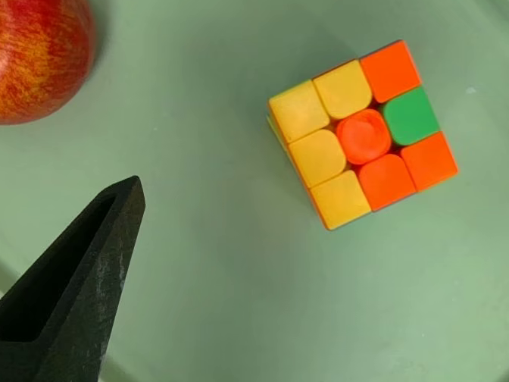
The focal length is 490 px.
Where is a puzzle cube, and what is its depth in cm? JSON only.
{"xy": [351, 120], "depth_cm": 18.5}
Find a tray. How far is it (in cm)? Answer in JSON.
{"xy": [321, 351], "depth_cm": 25.3}
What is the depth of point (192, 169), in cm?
24.0
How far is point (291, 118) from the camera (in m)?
0.18
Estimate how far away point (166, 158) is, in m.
0.24
